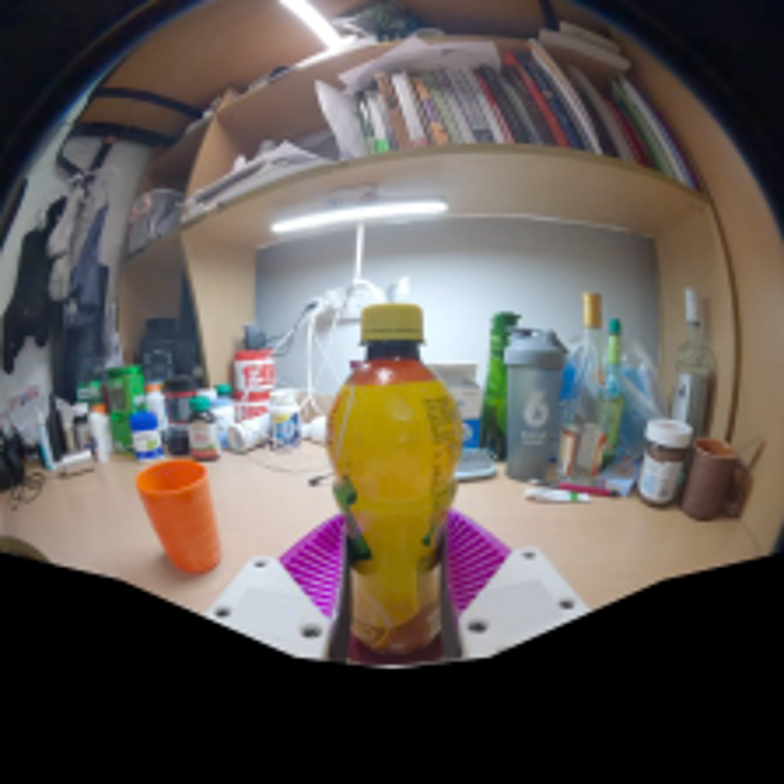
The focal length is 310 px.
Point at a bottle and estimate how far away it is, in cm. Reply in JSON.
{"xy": [393, 428], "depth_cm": 9.4}
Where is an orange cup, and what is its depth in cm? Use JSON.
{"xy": [176, 495], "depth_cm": 18.3}
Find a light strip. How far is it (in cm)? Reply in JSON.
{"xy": [393, 208], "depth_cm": 42.0}
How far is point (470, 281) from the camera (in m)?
0.663
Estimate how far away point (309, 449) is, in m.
0.557
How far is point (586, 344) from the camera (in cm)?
37.1
